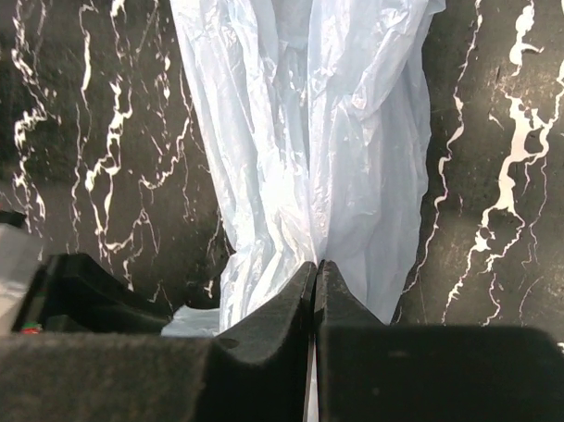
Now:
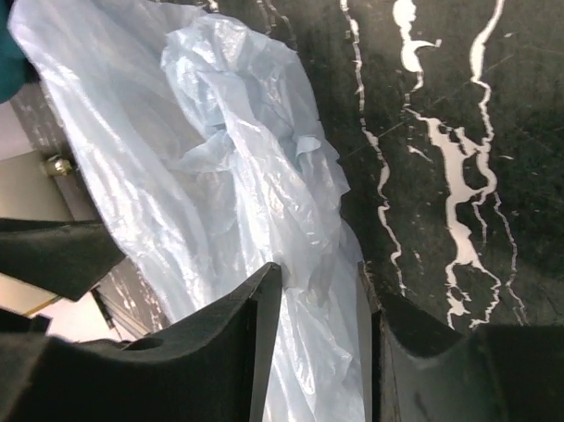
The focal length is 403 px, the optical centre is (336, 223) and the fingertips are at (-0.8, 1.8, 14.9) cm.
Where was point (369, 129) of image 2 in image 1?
[459, 96]
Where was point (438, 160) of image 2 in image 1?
[509, 129]
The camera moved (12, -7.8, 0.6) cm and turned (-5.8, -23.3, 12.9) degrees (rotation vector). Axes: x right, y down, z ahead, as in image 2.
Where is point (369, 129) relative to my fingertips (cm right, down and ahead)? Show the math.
In image 1: (459, 96)
Lens distortion: small
Corrected for the turn = (459, 96) rotated by (5.8, 23.3, -12.9) degrees = (637, -41)
Disparity in x = 637 − 369 = 268 px
Pixels from centre = 637 − 336 = 301 px
Depth = (focal length × move right − pixels from centre × move ahead) / disparity = (403 × 12 − 301 × 0.6) / 268 = (4836 − 180.6) / 268 = 4655.4 / 268 = 17.4 cm
Right of the camera = (x − centre x) × depth / focal length = (369 − 336) × 17.4 / 403 = 1.4 cm
Down from the camera = (y − centre y) × depth / focal length = (129 − 223) × 17.4 / 403 = -4.1 cm
Offset = (right, down, depth) − fingertips = (1.4, -4.1, 17.4) − (-0.8, 1.8, 14.9) = (2.2, -5.9, 2.5) cm
Is that point where the fingertips would close? no
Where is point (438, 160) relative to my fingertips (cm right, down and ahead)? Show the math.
In image 1: (509, 129)
Lens distortion: small
Corrected for the turn = (509, 129) rotated by (5.8, 23.3, -12.9) degrees = (728, -28)
Disparity in x = 728 − 438 = 290 px
Pixels from centre = 728 − 336 = 392 px
Depth = (focal length × move right − pixels from centre × move ahead) / disparity = (403 × 12 − 392 × 0.6) / 290 = (4836 − 235.2) / 290 = 4600.8 / 290 = 15.9 cm
Right of the camera = (x − centre x) × depth / focal length = (438 − 336) × 15.9 / 403 = 4.0 cm
Down from the camera = (y − centre y) × depth / focal length = (160 − 223) × 15.9 / 403 = -2.5 cm
Offset = (right, down, depth) − fingertips = (4.0, -2.5, 15.9) − (-0.8, 1.8, 14.9) = (4.8, -4.3, 1.0) cm
Is that point where the fingertips would close? no
